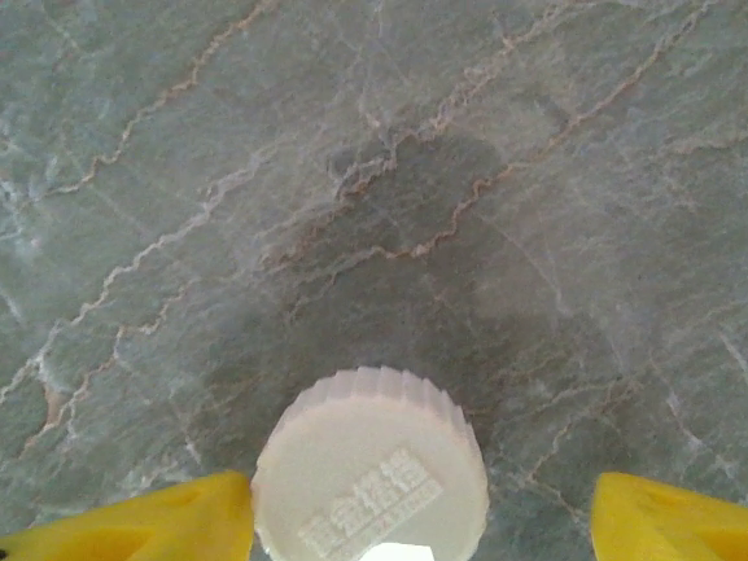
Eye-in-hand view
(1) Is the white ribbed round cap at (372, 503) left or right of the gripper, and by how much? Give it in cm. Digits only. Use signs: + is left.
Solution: 0.9
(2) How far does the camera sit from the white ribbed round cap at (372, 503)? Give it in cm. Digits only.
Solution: 8.7
